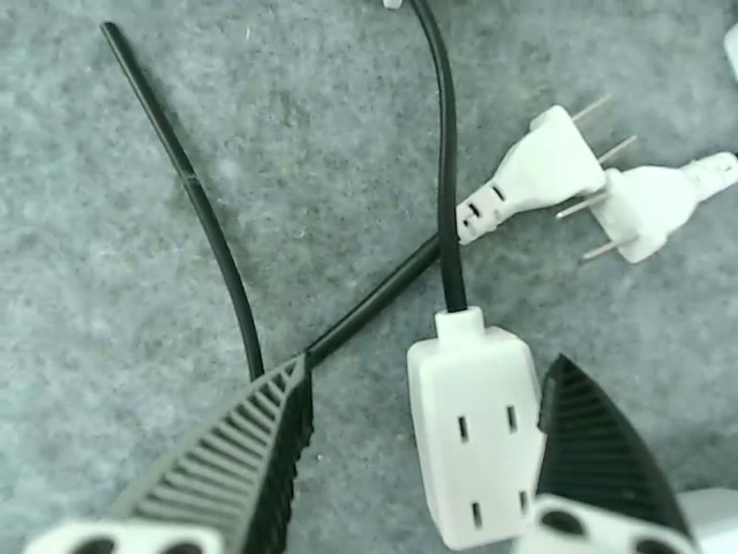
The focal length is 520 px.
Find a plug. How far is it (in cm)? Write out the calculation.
Pixel: (551, 166)
Edge pixels: (525, 135), (553, 205)
Apparent size = sqrt((553 - 525)^2 + (205 - 135)^2) = 75 px
True size ≈ 1.9 cm
Distance = focal length * true size / apparent size = 520 * 1.9 / 75 = 13.2 cm
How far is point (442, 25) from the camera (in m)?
0.138
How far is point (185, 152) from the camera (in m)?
0.133
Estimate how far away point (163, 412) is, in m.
0.137
